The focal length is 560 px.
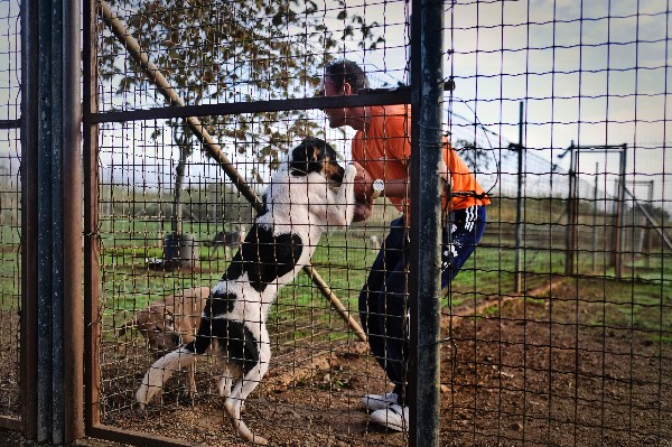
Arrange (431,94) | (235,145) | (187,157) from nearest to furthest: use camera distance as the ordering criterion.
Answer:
(431,94) → (235,145) → (187,157)

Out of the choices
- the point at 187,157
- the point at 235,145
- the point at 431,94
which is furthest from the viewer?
the point at 187,157

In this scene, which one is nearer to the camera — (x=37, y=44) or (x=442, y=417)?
(x=37, y=44)

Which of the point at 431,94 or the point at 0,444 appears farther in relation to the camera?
the point at 0,444

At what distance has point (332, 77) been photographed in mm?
3174

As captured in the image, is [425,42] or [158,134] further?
[158,134]

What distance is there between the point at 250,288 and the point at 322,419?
0.99 meters

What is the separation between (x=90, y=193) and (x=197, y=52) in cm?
107

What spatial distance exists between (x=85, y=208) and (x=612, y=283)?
11.2m

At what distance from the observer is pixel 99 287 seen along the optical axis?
3256 millimetres

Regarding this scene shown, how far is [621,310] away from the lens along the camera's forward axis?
873 cm

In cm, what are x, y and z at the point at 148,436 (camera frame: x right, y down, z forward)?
(-99, 112, 296)

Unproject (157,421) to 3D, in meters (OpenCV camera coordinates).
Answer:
(-1.13, 1.25, 3.54)

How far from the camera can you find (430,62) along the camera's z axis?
7.64 feet

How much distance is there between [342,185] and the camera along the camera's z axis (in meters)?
3.49

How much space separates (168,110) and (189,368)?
6.81 ft

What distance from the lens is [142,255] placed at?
3545 millimetres

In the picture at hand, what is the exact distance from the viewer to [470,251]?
144 inches

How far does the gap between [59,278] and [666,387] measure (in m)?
4.59

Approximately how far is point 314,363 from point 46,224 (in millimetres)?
2653

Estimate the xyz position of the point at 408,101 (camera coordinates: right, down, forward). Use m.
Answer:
(0.31, -0.53, 2.43)

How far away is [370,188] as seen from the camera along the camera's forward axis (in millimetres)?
3525

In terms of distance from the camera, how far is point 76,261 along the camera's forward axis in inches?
123
